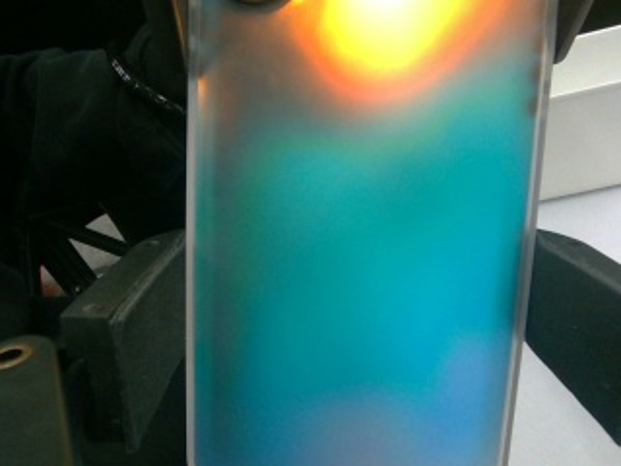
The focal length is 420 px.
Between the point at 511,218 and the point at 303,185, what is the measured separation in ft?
0.12

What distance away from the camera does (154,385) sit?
72 mm

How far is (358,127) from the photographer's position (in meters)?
0.07

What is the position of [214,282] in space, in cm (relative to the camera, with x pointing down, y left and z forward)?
(0.9, 1.7, 7.5)

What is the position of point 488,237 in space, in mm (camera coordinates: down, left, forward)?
(1, -32, 75)

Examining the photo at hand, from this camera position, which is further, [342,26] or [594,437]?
[594,437]

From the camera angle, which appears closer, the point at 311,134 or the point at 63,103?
the point at 311,134

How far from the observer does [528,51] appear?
2.80 inches

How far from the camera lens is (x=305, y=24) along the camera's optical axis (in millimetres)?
69

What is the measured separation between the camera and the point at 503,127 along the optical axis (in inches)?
2.84

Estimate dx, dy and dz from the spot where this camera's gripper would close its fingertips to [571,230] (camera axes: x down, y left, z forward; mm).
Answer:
(-9, -185, 199)

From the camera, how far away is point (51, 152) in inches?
13.62

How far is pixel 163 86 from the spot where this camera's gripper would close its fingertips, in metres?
0.25

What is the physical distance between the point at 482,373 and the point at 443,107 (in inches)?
1.95

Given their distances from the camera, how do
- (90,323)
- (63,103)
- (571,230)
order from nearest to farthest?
(90,323) < (571,230) < (63,103)

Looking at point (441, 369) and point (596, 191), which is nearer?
point (441, 369)

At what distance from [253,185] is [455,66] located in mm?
39

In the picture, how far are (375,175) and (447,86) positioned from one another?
0.02 m

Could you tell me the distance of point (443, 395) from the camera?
0.08 metres

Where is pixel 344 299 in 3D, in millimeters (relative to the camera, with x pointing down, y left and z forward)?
(12, -6, 76)

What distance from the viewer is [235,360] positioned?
7.7cm

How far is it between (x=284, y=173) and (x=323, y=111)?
0.040ft

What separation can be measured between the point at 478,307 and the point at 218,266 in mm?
48

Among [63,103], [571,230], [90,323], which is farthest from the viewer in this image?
[63,103]

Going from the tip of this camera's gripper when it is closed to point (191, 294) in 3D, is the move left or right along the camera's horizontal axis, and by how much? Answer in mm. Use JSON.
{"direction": "left", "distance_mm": 32}

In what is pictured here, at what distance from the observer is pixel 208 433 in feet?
0.26

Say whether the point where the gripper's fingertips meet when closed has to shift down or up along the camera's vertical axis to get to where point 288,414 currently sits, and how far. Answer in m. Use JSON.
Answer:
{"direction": "down", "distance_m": 0.027}
